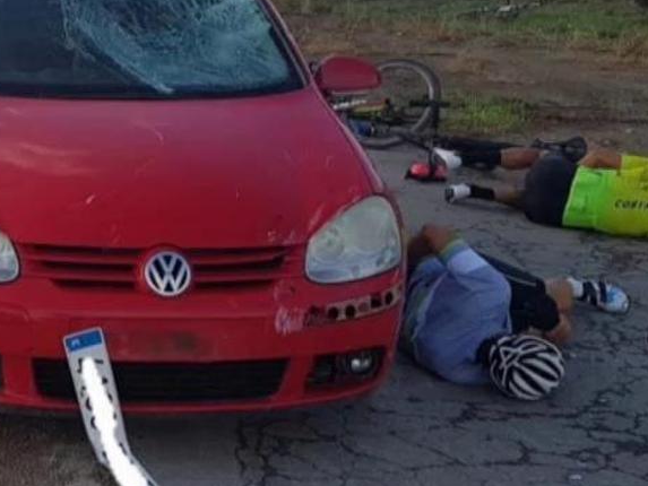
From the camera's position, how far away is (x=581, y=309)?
6171 mm

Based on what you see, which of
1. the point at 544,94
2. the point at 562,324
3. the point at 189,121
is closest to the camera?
the point at 189,121

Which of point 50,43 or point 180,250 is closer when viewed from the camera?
point 180,250

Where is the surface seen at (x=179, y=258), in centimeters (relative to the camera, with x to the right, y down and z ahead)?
(-41, 4, 405)

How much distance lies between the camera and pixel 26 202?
409cm

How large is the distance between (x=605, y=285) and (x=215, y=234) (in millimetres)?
2634

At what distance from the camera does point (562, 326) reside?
5523 mm

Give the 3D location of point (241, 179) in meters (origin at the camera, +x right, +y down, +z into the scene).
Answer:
(-0.25, -0.19, 4.35)

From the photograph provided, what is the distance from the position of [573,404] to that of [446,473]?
0.87 meters

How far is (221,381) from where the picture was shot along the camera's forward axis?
4.13 m

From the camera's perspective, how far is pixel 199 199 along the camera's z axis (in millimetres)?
4208

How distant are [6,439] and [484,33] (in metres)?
15.1

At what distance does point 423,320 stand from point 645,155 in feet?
18.6

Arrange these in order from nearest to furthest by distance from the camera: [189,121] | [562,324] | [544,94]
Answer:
[189,121] < [562,324] < [544,94]

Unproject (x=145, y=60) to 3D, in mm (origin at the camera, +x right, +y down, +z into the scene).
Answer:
(-639, -654, 5146)

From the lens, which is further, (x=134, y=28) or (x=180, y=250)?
(x=134, y=28)

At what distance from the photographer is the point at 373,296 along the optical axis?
4287 millimetres

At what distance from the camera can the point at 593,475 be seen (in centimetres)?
444

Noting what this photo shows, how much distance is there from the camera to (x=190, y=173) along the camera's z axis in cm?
432

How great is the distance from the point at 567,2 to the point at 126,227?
70.8 ft

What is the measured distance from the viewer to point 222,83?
512 centimetres

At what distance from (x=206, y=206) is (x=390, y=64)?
21.0 ft

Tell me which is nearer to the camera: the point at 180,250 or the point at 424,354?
the point at 180,250
